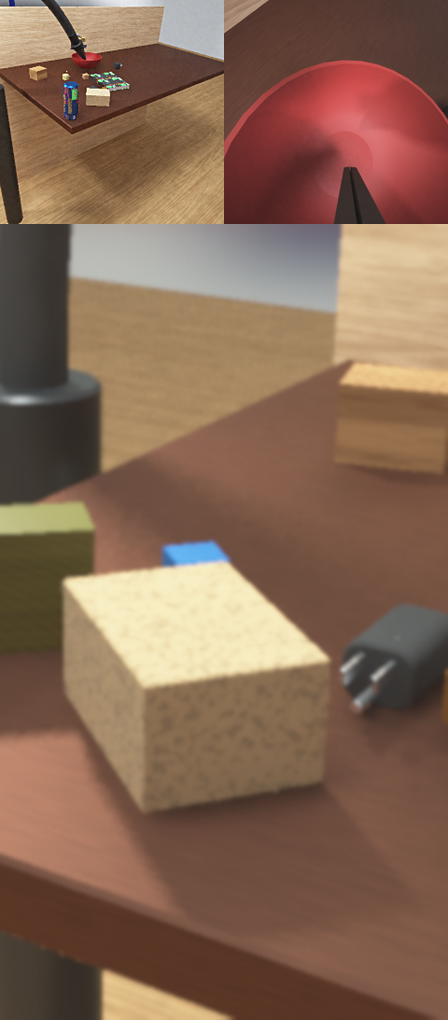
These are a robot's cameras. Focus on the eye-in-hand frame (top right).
does the spot at pixel 445,83 sit further than 9 cm away from the lens
(Y/N)

Y

Which is the more distant of the spot at pixel 251,35 and the spot at pixel 387,84?

spot at pixel 251,35

Is the spot at pixel 371,168 nearer to the point the photo was taken from than the spot at pixel 445,116? (Y/N)

N

Check whether the distance from the camera to the bowl @ 332,134 is below 19 cm. (Y/N)

Y

quick check: the spot at pixel 387,86 or the spot at pixel 256,38 closer to cam?

spot at pixel 387,86

